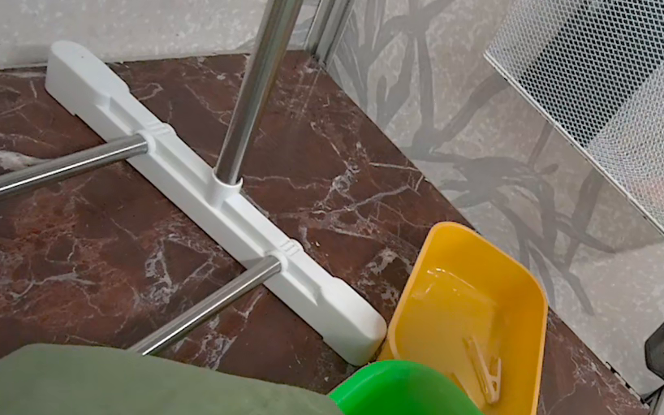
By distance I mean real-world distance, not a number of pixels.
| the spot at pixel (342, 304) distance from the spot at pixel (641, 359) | 19.5 inches. |
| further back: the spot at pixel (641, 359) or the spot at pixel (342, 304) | The spot at pixel (641, 359). |
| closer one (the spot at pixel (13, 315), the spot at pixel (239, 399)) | The spot at pixel (239, 399). |
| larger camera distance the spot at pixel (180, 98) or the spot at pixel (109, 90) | The spot at pixel (180, 98). |
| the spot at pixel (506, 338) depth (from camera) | 24.0 inches. |
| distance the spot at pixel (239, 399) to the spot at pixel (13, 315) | 7.8 inches. |
